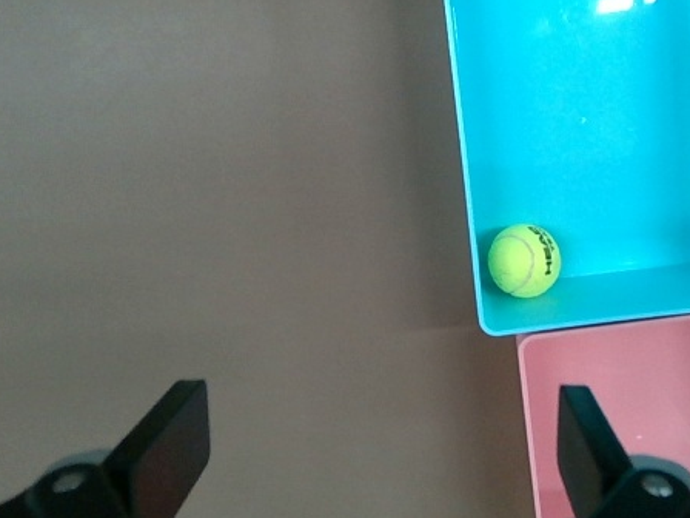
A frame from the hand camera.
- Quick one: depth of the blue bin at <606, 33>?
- 55.5cm
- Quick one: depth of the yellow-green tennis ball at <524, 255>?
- 52.2cm
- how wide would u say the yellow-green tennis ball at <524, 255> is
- 6.3cm
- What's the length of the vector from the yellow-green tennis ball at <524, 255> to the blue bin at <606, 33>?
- 22.1cm
